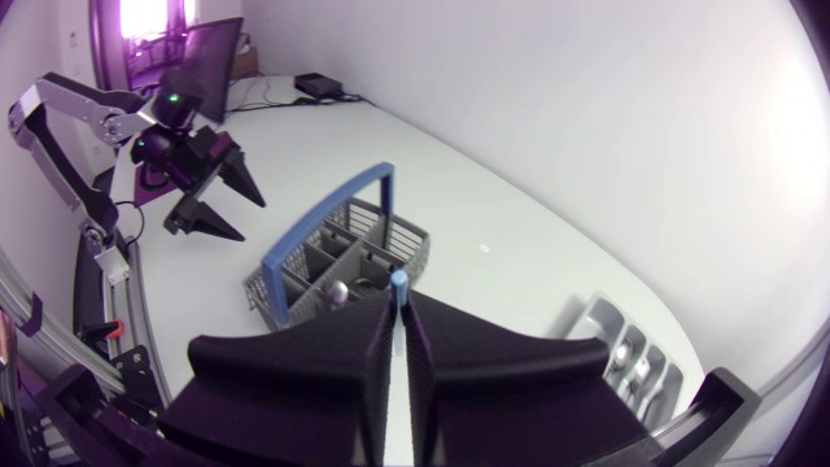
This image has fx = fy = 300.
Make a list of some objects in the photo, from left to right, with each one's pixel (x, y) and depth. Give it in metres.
1. black computer monitor: [210, 48]; 0.804 m
2. brown cardboard box: [245, 64]; 1.850 m
3. metal spoon: [337, 293]; 0.318 m
4. gray cutlery basket: [357, 244]; 0.397 m
5. metal spoon: [621, 356]; 0.373 m

